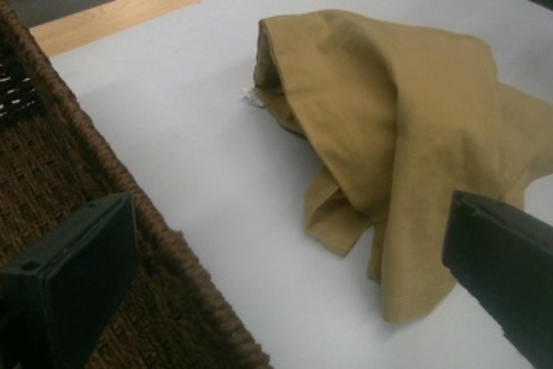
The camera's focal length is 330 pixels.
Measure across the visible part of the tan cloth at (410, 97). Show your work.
Physical span ≈ 16.4 cm
Opposite edges: (305, 208), (469, 36)
Span in pixels = sqrt((469 - 305)^2 + (208 - 36)^2) = 238 px
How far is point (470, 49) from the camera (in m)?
0.222
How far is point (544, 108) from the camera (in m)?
0.212
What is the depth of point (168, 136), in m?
0.295
